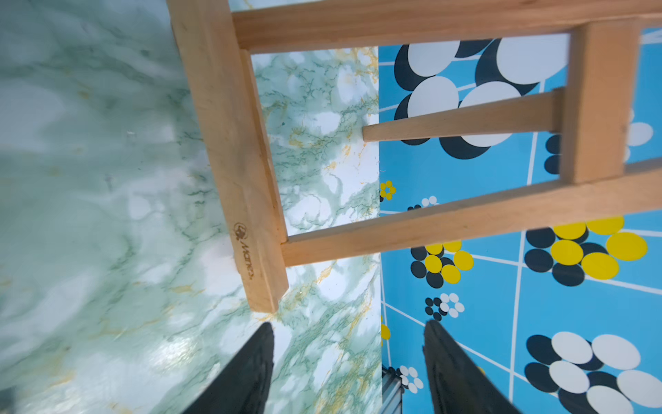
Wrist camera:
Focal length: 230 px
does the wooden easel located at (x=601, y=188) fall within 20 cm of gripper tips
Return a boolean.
true

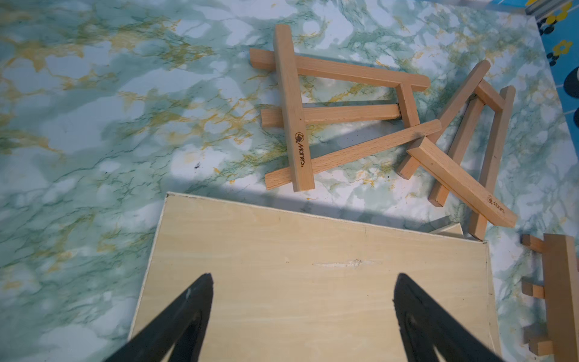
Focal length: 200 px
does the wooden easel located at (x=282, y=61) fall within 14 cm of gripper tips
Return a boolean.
false

